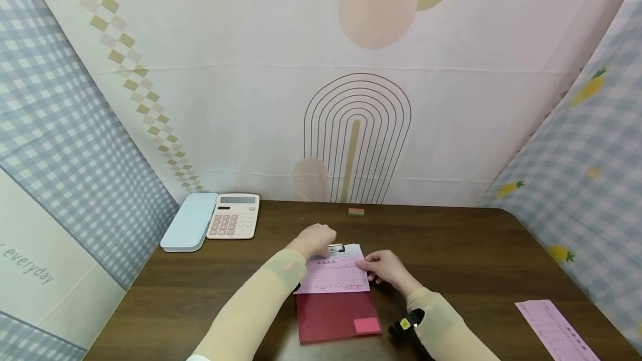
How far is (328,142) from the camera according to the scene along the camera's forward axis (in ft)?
1.926

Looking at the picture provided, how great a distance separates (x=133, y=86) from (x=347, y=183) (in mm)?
531

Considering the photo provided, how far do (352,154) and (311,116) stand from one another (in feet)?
0.511

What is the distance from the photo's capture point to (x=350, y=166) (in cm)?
64.6

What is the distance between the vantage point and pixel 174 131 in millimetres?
531

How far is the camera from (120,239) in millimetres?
518

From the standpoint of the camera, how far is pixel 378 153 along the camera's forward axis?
0.605 meters

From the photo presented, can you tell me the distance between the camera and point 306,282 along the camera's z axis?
52.1cm

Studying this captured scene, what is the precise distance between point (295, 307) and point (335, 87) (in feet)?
1.640

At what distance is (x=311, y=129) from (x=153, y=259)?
49.4 centimetres

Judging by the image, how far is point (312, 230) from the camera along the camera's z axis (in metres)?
0.526

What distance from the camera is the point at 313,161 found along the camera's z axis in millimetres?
627

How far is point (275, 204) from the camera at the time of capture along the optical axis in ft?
2.317

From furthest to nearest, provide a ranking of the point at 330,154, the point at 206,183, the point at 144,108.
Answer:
the point at 206,183
the point at 330,154
the point at 144,108

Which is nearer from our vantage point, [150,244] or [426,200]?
[150,244]

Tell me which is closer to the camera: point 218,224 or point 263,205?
point 218,224

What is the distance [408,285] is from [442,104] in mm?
412

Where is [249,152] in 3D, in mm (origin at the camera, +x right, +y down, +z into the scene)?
(-179, -79, 613)

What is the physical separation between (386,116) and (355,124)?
0.071 metres

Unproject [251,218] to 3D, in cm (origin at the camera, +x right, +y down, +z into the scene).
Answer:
(-18.5, 11.3, 65.1)

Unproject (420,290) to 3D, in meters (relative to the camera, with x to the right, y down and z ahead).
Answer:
(0.177, 0.212, 0.417)

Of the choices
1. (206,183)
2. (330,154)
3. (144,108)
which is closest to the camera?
(144,108)

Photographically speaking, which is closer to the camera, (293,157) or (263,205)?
(293,157)
